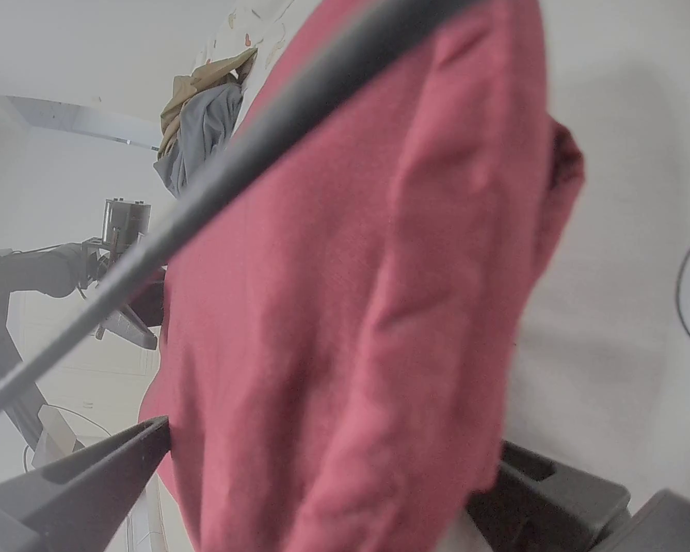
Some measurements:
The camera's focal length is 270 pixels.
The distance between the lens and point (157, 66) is 1.081 m.
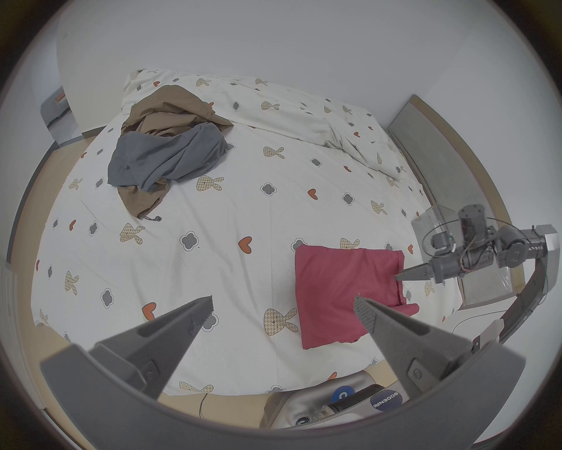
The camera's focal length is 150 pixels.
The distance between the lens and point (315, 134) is 0.605 m.
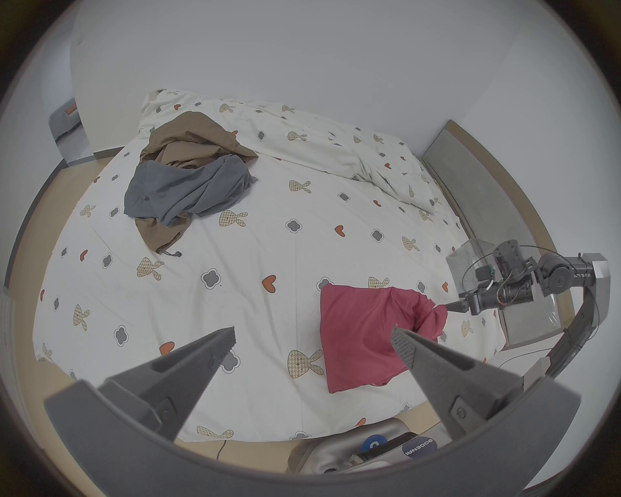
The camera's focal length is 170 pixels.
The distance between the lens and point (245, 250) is 0.410 m.
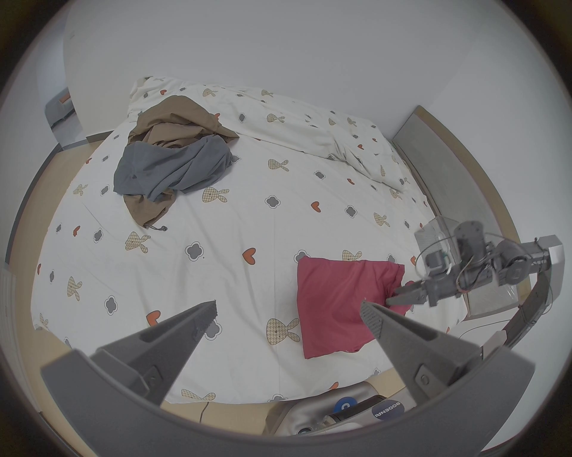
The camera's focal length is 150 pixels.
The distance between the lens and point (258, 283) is 0.353 m.
